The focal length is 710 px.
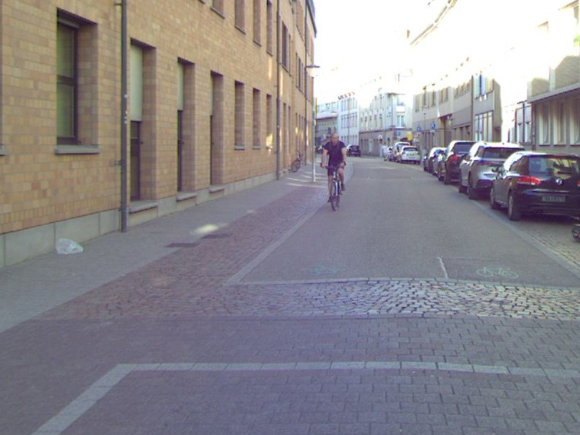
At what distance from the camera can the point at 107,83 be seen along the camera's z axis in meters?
12.9

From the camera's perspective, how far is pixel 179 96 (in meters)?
18.2

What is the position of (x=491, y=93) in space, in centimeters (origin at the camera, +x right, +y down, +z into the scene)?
(1043, -617, 3558)

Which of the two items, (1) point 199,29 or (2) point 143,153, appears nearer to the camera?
(2) point 143,153

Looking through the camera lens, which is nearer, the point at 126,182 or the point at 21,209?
the point at 21,209

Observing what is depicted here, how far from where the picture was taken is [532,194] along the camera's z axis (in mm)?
14252

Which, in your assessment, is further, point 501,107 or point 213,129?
point 501,107

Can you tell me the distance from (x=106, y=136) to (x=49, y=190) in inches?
88.2

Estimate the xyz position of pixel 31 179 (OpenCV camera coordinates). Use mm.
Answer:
(-3646, -540, 10299)

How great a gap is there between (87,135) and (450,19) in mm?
44906

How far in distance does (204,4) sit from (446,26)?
38969mm

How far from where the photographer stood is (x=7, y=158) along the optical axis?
966 cm

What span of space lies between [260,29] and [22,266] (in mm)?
19863

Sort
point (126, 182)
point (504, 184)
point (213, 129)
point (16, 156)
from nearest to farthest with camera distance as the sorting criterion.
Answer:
point (16, 156) → point (126, 182) → point (504, 184) → point (213, 129)

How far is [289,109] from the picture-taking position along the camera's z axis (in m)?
41.4

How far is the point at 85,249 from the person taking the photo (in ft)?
34.9

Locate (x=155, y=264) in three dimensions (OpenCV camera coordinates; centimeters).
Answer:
(-174, 57, 953)

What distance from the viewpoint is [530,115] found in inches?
1037

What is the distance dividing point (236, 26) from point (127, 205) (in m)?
10.9

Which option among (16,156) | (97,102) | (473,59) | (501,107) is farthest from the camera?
(473,59)

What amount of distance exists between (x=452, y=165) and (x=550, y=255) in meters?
17.6

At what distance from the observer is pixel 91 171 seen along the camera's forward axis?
12347mm

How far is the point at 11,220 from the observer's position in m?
9.80
